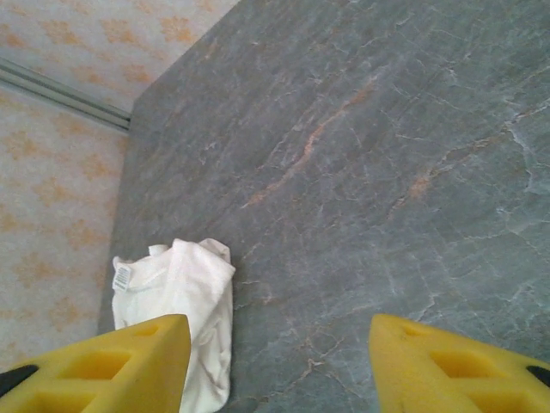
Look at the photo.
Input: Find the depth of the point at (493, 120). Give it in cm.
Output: 20.4
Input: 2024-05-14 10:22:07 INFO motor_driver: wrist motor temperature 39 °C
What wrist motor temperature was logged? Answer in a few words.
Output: 39 °C
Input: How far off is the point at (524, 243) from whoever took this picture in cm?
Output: 17.9
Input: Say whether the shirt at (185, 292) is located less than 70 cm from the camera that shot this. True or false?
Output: True.
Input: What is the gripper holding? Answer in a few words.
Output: Nothing
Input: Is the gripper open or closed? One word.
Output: Open
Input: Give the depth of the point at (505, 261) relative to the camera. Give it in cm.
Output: 18.2
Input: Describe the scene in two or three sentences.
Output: A dark grey, marble-patterned surface with pale and brownish veins fills most of the view. A bunched-up white cloth item with a tag lies on it at the lower left, beside a wall with a faded orange floral pattern. Two yellow gripper fingers reach in from the bottom corners.
